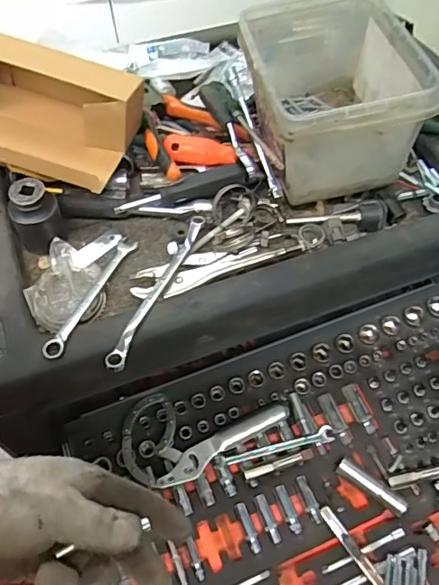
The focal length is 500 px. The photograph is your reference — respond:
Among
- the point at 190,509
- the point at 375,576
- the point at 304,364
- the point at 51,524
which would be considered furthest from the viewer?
the point at 304,364

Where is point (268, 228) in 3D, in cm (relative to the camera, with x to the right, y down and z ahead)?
(5.3, -6.9, 54.1)

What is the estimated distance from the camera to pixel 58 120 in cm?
55.6

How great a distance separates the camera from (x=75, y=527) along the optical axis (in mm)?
332

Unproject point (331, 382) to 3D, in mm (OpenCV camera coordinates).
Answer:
(135, 108, 610)

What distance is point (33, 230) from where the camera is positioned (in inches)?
20.63

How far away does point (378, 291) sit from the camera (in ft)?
1.866

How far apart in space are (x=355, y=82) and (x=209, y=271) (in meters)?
0.276

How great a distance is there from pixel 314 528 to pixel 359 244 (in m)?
0.302

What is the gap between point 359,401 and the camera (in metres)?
0.603

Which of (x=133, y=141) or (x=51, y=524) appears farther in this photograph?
(x=133, y=141)

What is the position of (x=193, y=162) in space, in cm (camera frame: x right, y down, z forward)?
(-3.0, -14.9, 57.2)

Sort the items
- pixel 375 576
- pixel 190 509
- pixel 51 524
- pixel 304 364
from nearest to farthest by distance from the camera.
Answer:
1. pixel 51 524
2. pixel 375 576
3. pixel 190 509
4. pixel 304 364

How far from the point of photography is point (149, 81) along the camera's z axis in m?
0.632

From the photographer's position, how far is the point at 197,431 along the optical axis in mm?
583

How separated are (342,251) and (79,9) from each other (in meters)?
0.929

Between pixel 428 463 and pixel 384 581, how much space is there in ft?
0.435

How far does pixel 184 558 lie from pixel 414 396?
0.316 metres

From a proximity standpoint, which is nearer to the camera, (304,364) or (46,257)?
(46,257)

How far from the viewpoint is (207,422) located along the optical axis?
58.7 centimetres

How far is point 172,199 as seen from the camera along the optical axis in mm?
541

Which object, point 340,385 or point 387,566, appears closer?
point 387,566

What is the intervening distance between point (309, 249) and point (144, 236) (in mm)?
180
